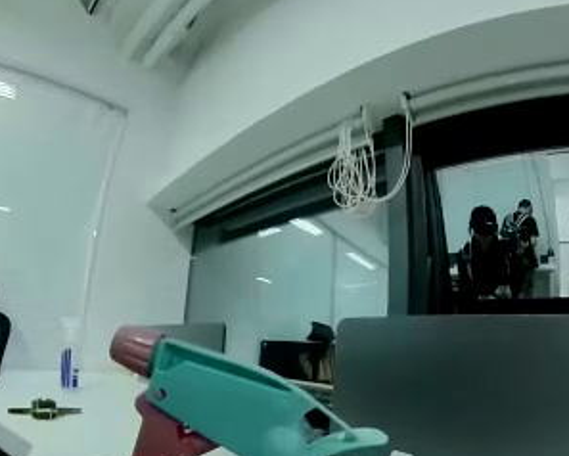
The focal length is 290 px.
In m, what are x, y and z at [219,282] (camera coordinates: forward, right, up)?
(1.834, -0.422, -0.340)

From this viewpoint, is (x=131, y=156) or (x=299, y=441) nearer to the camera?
(x=299, y=441)

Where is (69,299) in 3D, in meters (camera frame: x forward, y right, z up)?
(1.269, -1.119, -0.299)

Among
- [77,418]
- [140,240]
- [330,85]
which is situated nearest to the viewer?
[77,418]

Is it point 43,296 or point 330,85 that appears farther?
point 43,296

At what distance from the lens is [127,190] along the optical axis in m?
1.675

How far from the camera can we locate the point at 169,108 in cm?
202.8

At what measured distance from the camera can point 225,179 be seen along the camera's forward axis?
1475mm

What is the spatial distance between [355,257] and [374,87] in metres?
0.686

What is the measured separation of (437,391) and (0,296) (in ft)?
5.655

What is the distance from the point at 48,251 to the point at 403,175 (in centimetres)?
162.3

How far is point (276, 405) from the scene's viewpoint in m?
0.079

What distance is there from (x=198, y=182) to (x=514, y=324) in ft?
4.798

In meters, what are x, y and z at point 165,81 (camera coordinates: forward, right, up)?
(2.063, -0.820, 1.100)

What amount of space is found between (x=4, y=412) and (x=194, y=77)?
2.104 metres

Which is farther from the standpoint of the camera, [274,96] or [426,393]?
[274,96]

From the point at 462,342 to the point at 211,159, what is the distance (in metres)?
1.253

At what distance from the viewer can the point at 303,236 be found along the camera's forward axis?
5.140 ft

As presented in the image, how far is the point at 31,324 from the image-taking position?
1089 millimetres

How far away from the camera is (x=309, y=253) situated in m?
1.498

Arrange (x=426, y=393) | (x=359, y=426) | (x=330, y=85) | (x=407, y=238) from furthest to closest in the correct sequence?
1. (x=330, y=85)
2. (x=407, y=238)
3. (x=359, y=426)
4. (x=426, y=393)

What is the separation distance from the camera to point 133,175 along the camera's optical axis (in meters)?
1.725

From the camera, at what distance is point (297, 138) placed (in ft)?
3.913
